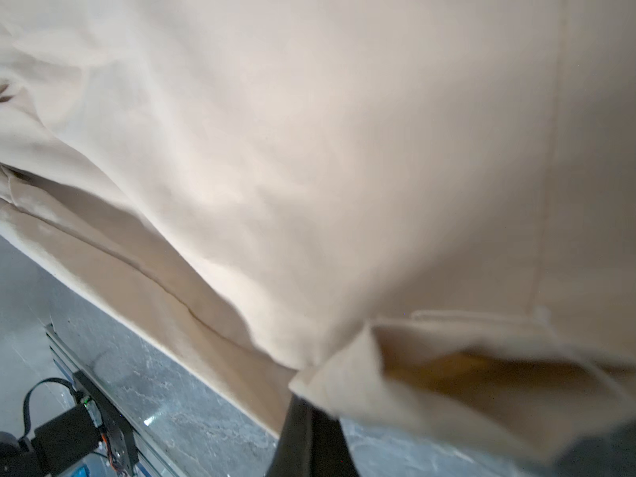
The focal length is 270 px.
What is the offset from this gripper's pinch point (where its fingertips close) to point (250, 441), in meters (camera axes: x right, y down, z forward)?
(-0.041, 0.070, 0.075)

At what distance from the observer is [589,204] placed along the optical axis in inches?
2.44

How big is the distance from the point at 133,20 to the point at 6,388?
76.8 centimetres

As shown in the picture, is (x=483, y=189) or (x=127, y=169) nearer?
(x=483, y=189)

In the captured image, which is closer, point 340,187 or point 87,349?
point 340,187

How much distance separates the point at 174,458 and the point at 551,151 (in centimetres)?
35.2

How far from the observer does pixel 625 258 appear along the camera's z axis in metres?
0.062

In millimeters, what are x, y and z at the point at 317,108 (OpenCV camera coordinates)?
(0, -39, 86)

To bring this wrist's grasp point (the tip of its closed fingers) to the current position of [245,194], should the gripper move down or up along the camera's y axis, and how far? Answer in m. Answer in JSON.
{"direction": "up", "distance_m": 0.067}

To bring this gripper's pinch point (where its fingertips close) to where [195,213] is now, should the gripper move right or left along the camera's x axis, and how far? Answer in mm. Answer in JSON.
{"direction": "left", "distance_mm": 57}

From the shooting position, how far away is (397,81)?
74mm

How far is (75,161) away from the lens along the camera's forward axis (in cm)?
17.9

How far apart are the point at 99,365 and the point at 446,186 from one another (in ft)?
1.524

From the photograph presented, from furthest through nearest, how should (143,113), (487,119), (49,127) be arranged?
(49,127) > (143,113) > (487,119)

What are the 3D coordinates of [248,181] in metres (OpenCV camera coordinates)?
(-0.028, -0.021, 0.107)

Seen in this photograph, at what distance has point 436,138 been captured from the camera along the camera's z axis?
73 mm

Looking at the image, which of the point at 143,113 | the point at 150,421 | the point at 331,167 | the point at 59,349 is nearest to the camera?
the point at 331,167

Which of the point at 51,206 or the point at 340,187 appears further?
the point at 51,206

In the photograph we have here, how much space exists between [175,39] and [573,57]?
13.1cm

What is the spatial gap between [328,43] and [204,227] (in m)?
0.091

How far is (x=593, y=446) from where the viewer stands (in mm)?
72

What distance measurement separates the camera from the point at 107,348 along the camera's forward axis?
31.5 cm

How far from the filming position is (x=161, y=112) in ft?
0.416

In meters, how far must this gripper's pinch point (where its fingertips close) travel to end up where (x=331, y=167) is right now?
0.073

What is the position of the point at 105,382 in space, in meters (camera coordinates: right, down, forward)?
(-0.282, 0.180, 0.352)

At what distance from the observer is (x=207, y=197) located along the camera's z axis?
122 millimetres

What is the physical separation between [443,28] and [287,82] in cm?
4.7
